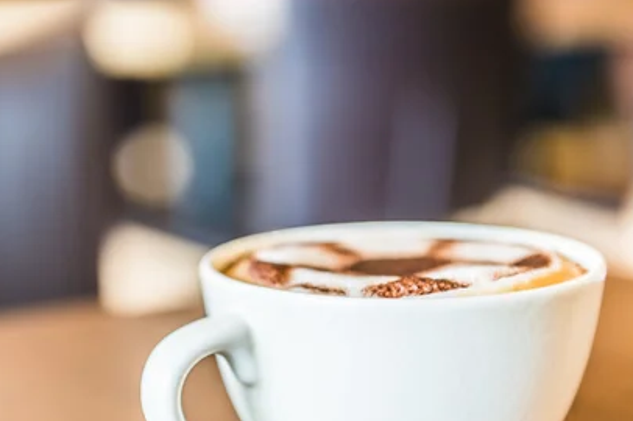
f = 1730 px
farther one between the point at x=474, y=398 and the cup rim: The cup rim
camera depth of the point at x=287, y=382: 411 millimeters
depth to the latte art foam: 431 millimeters
